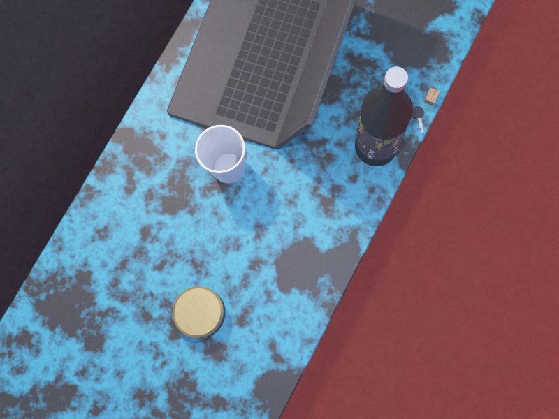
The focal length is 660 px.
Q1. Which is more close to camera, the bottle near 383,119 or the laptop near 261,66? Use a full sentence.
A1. Of the bottle near 383,119 and the laptop near 261,66, the camera is closer to the bottle.

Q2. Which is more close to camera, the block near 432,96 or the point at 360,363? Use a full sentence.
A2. Of the block near 432,96 and the point at 360,363, the camera is closer to the block near 432,96.

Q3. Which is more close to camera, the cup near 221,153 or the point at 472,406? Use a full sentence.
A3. Of the cup near 221,153 and the point at 472,406, the camera is closer to the cup near 221,153.

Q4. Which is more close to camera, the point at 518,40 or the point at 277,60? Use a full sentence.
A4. Of the point at 518,40 and the point at 277,60, the camera is closer to the point at 277,60.

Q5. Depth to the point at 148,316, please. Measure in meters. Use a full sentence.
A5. The point at 148,316 sits 1.137 m from the camera.

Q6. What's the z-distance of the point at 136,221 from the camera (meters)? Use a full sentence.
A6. The point at 136,221 appears at a camera distance of 1.174 m.

